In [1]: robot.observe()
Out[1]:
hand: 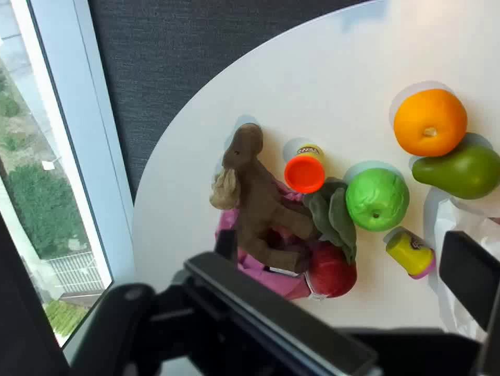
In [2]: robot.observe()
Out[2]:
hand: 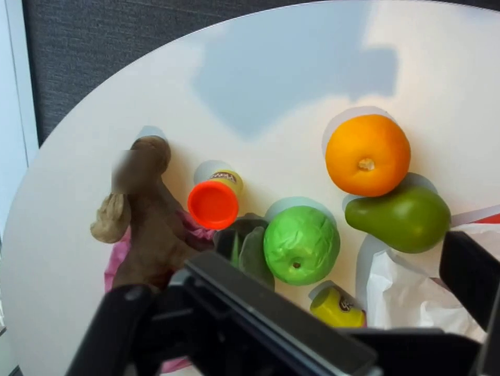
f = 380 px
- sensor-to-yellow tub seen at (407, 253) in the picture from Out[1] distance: 52 centimeters.
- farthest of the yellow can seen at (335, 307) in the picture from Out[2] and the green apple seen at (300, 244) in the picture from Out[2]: The yellow can.
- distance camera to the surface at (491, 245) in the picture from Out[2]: 37 centimeters.
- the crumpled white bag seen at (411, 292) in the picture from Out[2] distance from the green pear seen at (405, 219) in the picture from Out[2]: 9 centimeters.
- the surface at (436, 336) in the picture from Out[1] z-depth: 9 centimeters.
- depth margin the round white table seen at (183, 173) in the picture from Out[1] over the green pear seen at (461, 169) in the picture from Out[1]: 18 centimeters.
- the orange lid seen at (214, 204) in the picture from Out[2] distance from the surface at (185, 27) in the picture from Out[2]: 91 centimeters.
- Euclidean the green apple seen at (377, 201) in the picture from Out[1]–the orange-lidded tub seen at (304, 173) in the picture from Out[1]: 10 centimeters.
